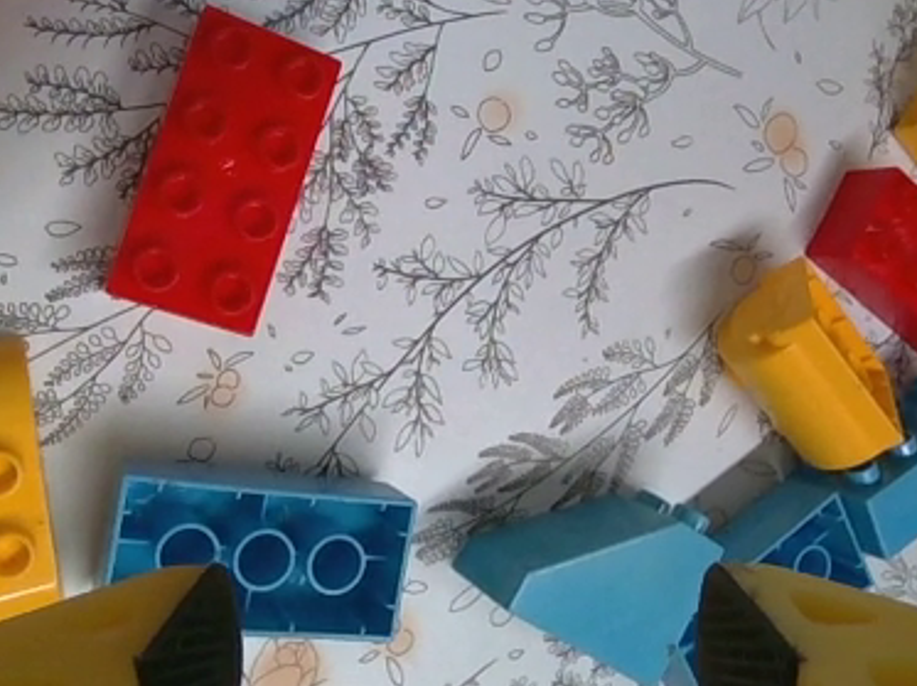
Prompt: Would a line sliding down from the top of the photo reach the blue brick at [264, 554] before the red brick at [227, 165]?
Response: no

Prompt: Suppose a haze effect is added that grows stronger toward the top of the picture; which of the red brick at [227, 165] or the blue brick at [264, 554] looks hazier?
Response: the red brick

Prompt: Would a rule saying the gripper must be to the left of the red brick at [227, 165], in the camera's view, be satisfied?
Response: no

